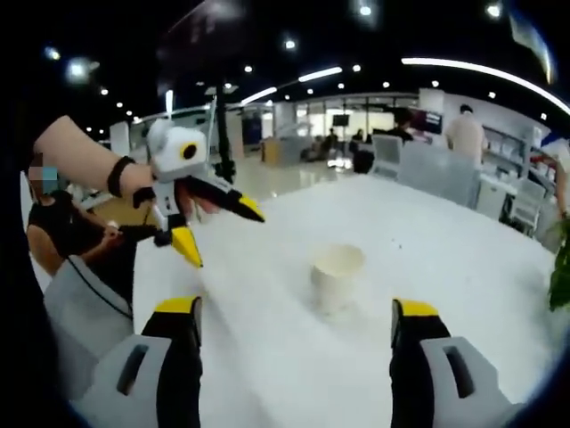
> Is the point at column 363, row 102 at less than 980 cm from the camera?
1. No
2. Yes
2. Yes
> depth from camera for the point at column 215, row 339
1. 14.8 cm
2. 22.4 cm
2. 22.4 cm
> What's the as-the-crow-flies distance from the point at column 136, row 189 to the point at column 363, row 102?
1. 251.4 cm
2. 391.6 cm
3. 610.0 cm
3. 610.0 cm
